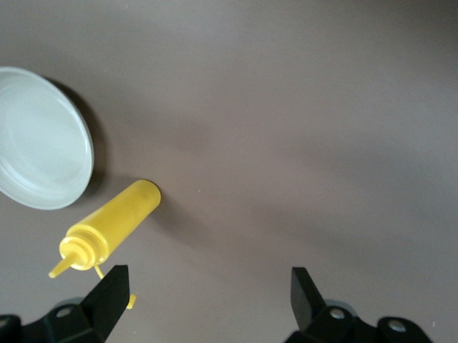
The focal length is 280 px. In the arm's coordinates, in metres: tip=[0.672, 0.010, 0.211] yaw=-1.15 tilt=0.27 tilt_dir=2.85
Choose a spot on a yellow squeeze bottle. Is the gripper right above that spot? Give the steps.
Yellow squeeze bottle: pixel (93, 239)
Spot straight below the gripper: (249, 168)
Error right in the image: about -0.138 m
Error up in the image: about -0.036 m
Image right, in the arm's axes = (cos(yaw), sin(yaw)) = (cos(-1.15), sin(-1.15)) = (0.408, -0.913)
Image up, in the arm's axes = (-sin(yaw), cos(yaw)) = (0.913, 0.408)
Move = error right * image right + error up * image up = -0.138 * (0.408, -0.913) + (-0.036) * (0.913, 0.408) = (-0.089, 0.111) m
Target = tip + move = (0.672, 0.010) + (-0.089, 0.111) = (0.583, 0.121) m
Distance to move = sqrt((-0.089)^2 + 0.111^2) = 0.142 m
Lined up (within 0.02 m)? 0.142 >= 0.02, so no
